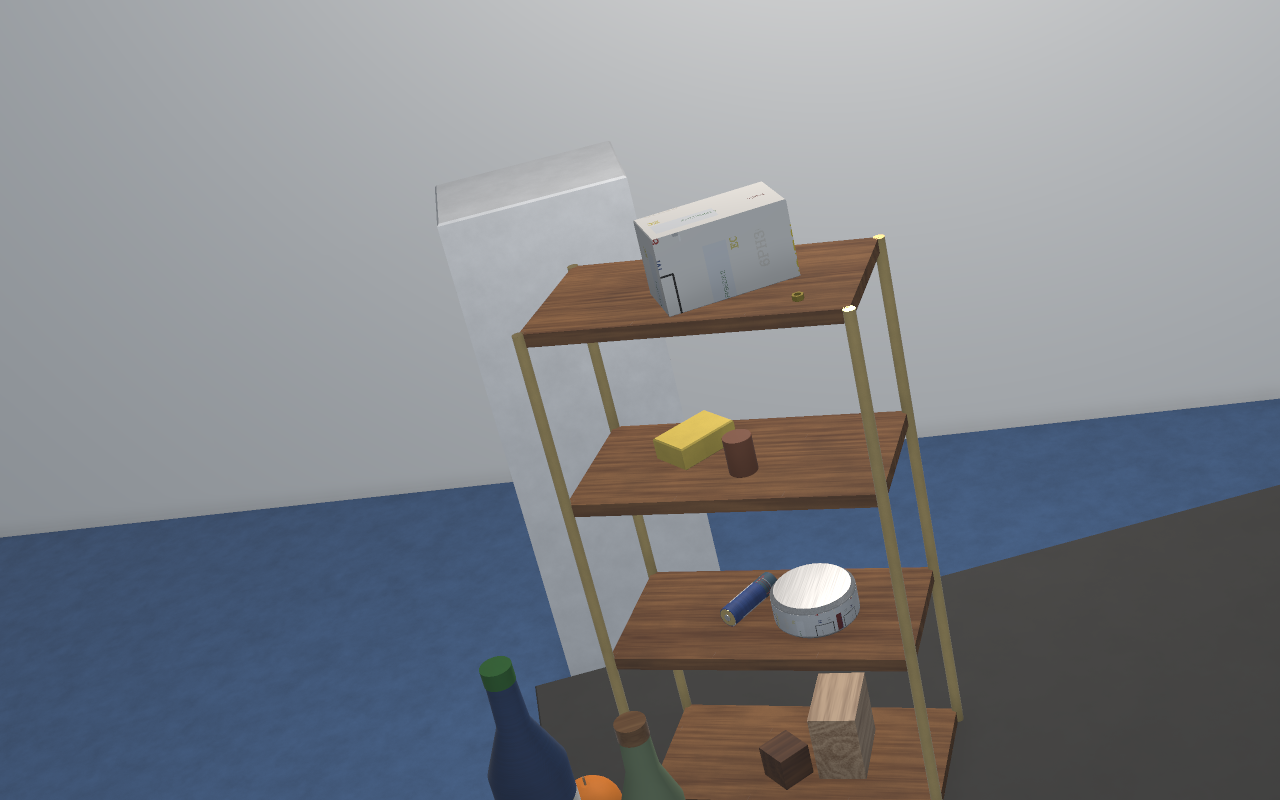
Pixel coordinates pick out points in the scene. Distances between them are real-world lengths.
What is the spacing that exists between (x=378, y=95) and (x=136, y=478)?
1.408 meters

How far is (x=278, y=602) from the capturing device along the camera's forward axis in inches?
151.12

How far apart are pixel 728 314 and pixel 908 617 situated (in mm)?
330

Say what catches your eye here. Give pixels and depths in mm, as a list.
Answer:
- can [815,600]: 1484 mm
- block [786,759]: 1563 mm

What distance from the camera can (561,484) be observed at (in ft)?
4.733

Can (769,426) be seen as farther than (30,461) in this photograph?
No

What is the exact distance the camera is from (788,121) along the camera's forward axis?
353.4cm

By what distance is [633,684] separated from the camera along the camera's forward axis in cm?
181.7

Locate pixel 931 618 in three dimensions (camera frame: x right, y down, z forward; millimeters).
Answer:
(340, 255, 1802)

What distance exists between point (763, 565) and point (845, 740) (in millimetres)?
1954

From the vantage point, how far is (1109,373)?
3.688 meters

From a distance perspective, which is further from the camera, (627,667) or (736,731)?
(736,731)

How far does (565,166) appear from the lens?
2963 mm

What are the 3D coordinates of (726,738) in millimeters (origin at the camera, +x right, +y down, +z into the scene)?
(94, 366, 1670)

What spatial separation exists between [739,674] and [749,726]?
11.5cm

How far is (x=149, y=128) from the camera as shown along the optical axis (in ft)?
12.553

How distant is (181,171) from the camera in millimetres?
3867

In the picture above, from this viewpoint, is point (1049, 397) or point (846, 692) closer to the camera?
point (846, 692)
